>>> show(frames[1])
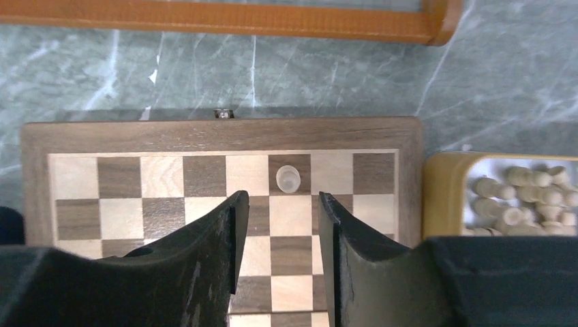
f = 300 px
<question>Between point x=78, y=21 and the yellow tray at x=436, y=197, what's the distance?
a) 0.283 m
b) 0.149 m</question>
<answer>a) 0.283 m</answer>
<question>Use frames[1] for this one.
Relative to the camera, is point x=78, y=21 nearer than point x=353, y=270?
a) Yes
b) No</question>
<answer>b) No</answer>
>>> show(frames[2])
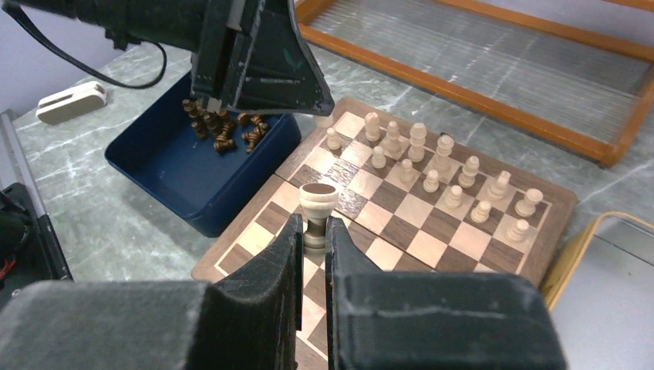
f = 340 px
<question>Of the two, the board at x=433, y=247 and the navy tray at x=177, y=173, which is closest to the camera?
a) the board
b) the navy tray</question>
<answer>a) the board</answer>
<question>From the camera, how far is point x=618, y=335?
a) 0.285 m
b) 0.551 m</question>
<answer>a) 0.285 m</answer>
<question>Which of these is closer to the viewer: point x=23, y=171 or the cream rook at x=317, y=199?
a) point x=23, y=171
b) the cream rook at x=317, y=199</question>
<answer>b) the cream rook at x=317, y=199</answer>
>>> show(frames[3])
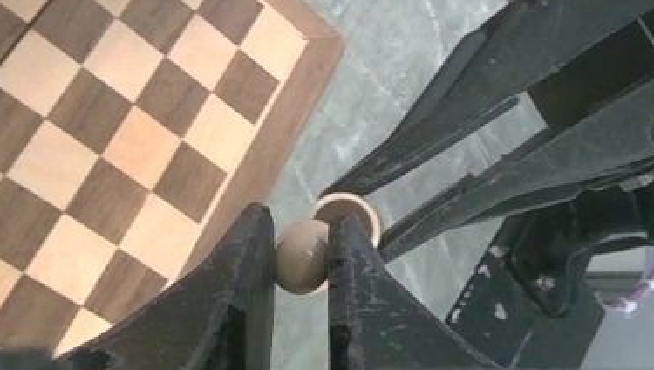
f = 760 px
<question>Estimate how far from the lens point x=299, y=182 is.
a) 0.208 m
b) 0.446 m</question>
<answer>b) 0.446 m</answer>
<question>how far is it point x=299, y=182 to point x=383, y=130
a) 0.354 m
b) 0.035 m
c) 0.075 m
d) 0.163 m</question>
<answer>c) 0.075 m</answer>
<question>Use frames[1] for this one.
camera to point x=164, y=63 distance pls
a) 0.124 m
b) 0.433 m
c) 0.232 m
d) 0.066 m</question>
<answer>c) 0.232 m</answer>
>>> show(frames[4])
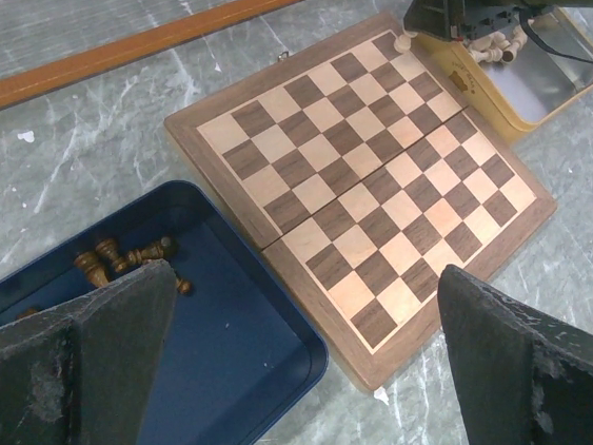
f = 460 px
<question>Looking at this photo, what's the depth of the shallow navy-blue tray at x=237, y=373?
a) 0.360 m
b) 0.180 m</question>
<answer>a) 0.360 m</answer>
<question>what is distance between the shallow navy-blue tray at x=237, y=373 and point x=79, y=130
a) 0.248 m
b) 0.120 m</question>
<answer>a) 0.248 m</answer>
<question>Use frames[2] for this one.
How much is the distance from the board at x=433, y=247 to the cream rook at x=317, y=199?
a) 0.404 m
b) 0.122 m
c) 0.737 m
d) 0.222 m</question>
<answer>d) 0.222 m</answer>
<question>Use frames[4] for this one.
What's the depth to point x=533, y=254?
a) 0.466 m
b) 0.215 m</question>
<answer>a) 0.466 m</answer>
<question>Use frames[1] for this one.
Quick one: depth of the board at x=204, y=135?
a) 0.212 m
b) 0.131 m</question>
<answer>a) 0.212 m</answer>
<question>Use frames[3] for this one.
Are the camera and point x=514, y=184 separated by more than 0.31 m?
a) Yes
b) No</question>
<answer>b) No</answer>
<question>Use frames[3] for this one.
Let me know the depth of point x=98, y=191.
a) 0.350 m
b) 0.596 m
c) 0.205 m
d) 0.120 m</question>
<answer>a) 0.350 m</answer>
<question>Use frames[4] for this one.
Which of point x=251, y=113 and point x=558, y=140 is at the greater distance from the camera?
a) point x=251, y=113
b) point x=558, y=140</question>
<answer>b) point x=558, y=140</answer>
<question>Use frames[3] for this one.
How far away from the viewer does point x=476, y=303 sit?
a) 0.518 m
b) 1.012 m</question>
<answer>a) 0.518 m</answer>
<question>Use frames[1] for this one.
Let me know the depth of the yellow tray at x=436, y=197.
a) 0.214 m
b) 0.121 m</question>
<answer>a) 0.214 m</answer>
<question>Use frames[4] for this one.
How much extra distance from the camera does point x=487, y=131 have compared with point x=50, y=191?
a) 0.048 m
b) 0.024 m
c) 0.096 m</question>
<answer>c) 0.096 m</answer>
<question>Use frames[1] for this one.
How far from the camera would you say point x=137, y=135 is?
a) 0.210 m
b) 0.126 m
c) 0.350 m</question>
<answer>a) 0.210 m</answer>
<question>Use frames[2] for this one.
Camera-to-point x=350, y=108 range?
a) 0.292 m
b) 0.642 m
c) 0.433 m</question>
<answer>c) 0.433 m</answer>
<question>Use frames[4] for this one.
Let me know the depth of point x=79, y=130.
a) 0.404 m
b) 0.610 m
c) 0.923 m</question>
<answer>a) 0.404 m</answer>
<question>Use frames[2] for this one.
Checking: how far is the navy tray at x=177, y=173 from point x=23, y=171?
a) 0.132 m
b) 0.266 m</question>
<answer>b) 0.266 m</answer>
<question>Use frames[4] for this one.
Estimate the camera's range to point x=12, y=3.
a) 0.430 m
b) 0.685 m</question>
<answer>a) 0.430 m</answer>
